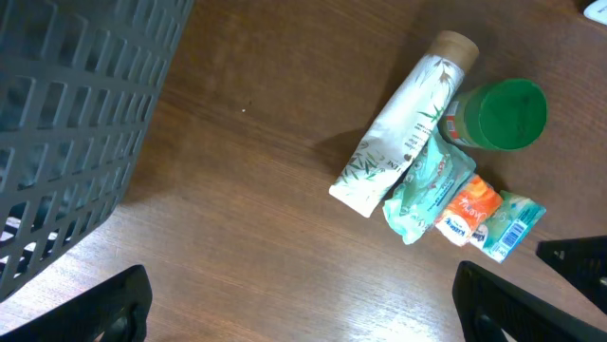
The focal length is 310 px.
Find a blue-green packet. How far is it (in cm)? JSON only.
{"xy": [498, 236], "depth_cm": 33.4}
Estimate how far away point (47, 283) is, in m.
0.375
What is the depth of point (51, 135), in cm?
17.2
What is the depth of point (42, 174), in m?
0.179
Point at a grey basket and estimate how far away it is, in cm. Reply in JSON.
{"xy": [87, 48], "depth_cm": 17.1}
